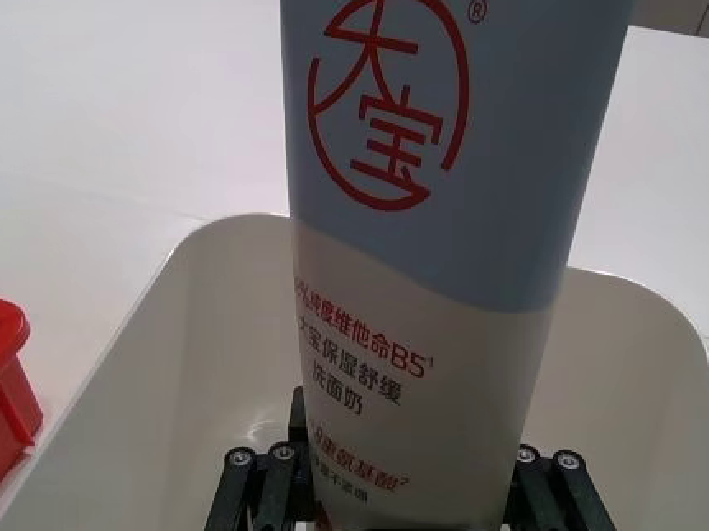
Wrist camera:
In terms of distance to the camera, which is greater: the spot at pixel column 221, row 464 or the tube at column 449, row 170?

spot at pixel column 221, row 464

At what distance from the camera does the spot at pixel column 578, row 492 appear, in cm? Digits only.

14.2

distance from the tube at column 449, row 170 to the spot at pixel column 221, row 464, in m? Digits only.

0.246

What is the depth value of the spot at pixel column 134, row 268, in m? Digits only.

0.403

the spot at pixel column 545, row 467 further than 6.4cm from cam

yep

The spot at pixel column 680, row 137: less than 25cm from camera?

nope

